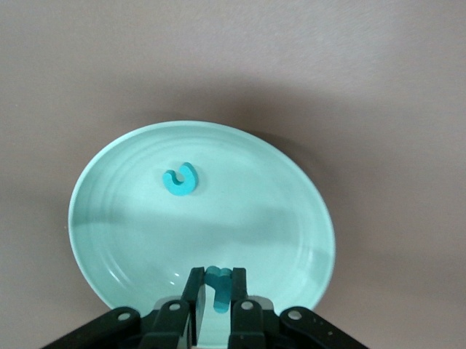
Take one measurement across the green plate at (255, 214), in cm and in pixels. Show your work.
True size: about 18.6 cm
Edges: (68, 219), (328, 215)
Size in the image = sqrt((328 - 68)^2 + (219 - 215)^2) = 260 px
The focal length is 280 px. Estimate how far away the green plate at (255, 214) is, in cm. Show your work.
Distance = focal length * true size / size in the image = 280 * 18.6 / 260 = 20.0 cm
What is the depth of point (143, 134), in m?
0.18
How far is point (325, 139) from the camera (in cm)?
19.5
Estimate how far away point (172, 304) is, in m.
0.12
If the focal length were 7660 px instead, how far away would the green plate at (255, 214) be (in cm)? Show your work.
Distance = focal length * true size / size in the image = 7660 * 18.6 / 260 = 548.0 cm
